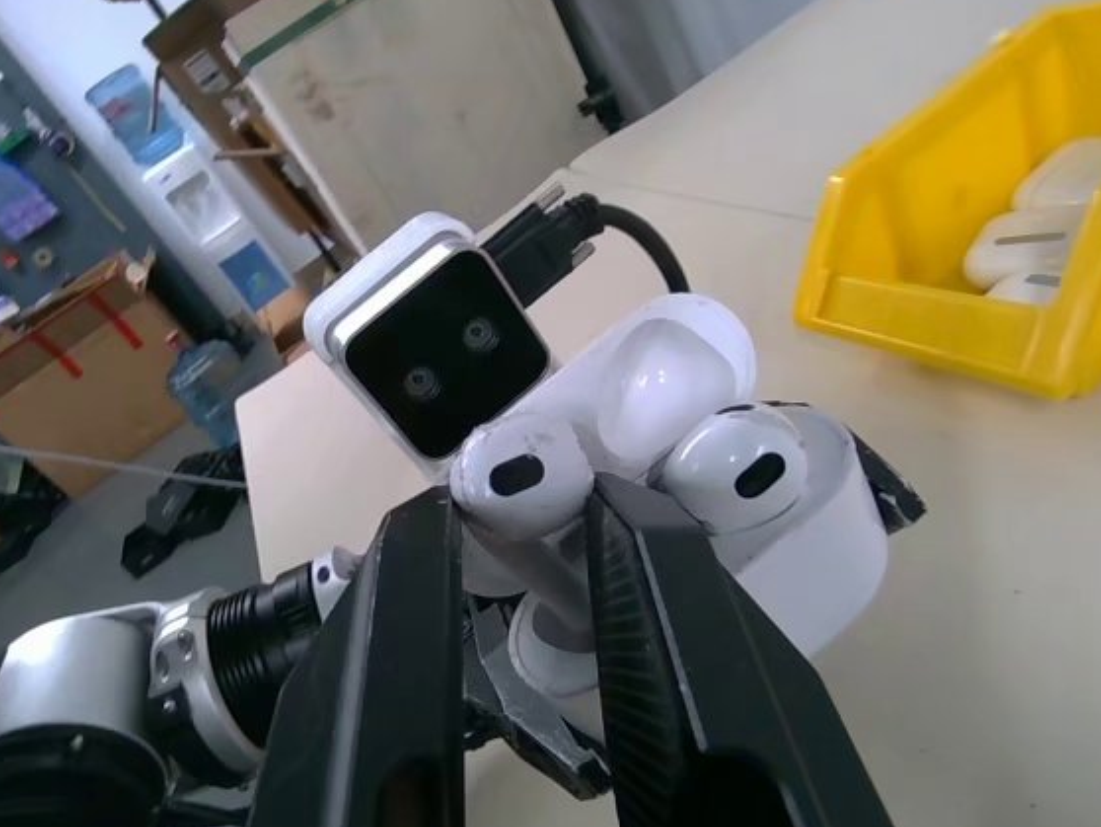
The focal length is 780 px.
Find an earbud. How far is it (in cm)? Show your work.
Location: (736, 474)
Edges: (696, 426), (781, 511)
Span in pixels = sqrt((781 - 696)^2 + (511 - 426)^2) = 120 px
True span ≈ 1.9 cm
Distance from the camera = focal length * true span / span in pixels = 780 * 1.9 / 120 = 12.3 cm
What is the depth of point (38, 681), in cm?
25.5
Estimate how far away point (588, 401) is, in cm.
12.1
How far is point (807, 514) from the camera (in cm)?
12.1
